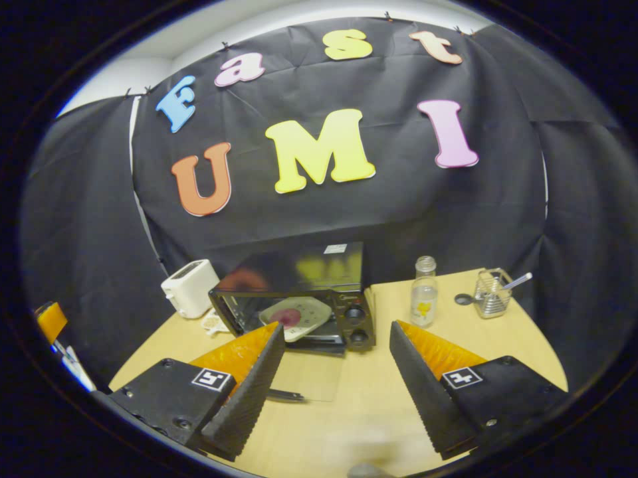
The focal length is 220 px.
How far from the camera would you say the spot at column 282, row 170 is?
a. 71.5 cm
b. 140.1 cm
a.

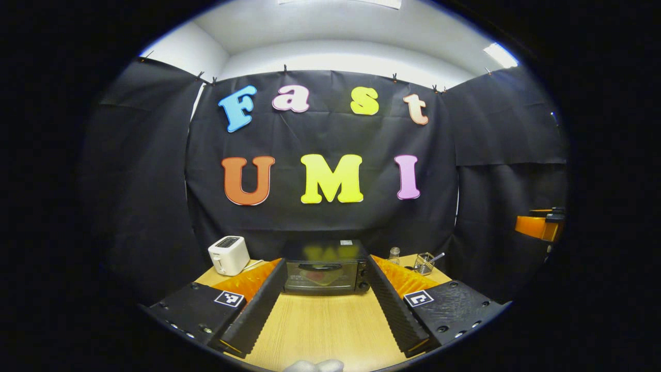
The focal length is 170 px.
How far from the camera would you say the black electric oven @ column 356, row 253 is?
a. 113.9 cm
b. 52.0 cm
b.

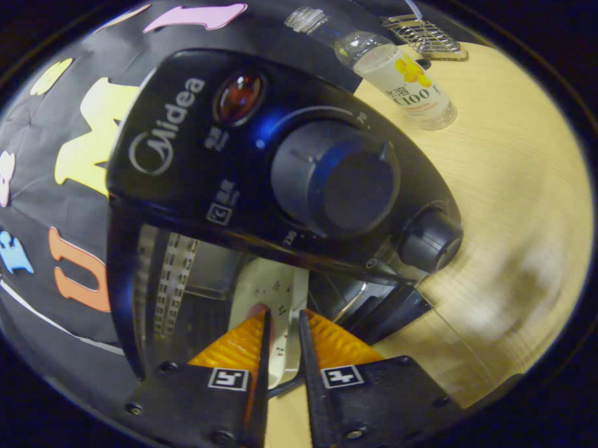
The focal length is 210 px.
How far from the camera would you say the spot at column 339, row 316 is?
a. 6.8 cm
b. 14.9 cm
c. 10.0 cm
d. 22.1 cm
b.

